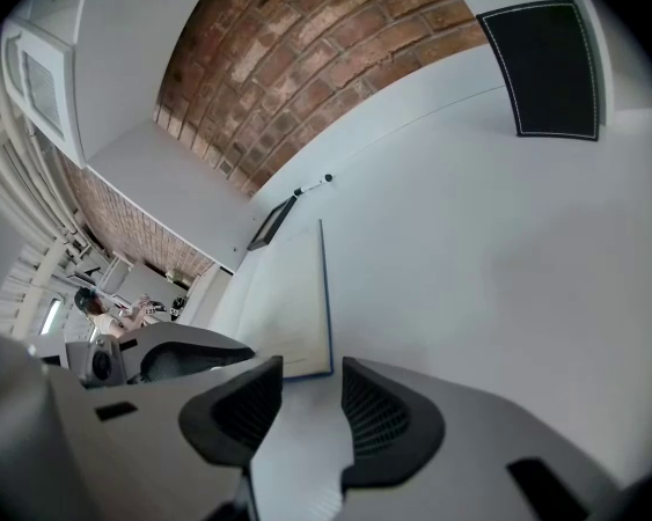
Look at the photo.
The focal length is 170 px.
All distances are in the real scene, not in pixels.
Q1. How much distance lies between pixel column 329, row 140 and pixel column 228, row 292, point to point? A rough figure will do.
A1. roughly 42 cm

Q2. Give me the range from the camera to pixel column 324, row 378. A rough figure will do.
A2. roughly 11 cm

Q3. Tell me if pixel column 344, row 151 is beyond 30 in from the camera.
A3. no

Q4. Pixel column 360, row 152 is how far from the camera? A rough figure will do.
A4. roughly 34 cm

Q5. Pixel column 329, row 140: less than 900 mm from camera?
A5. yes

